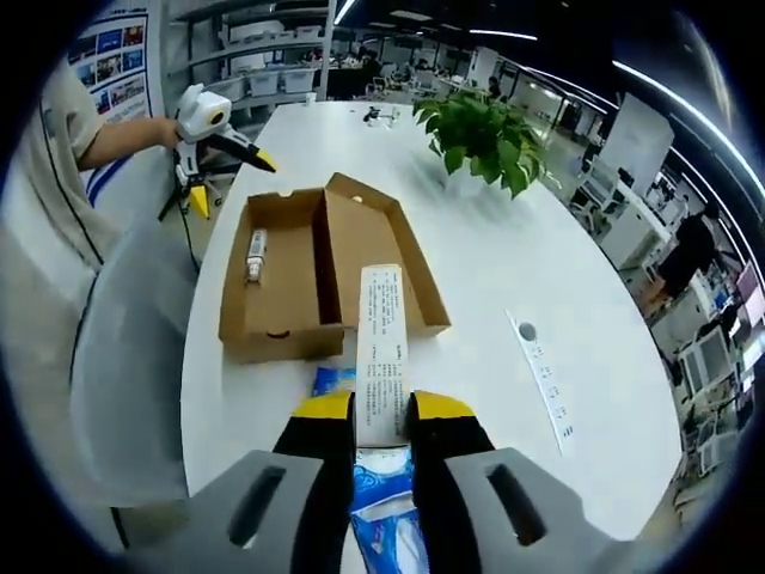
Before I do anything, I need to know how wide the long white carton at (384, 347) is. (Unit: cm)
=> 3 cm, roughly.
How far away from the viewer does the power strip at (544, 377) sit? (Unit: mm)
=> It's 354 mm away.
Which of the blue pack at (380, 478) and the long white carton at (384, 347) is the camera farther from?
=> I'd go with the blue pack.
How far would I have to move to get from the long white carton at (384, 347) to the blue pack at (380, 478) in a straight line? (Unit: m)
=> My estimate is 0.21 m.
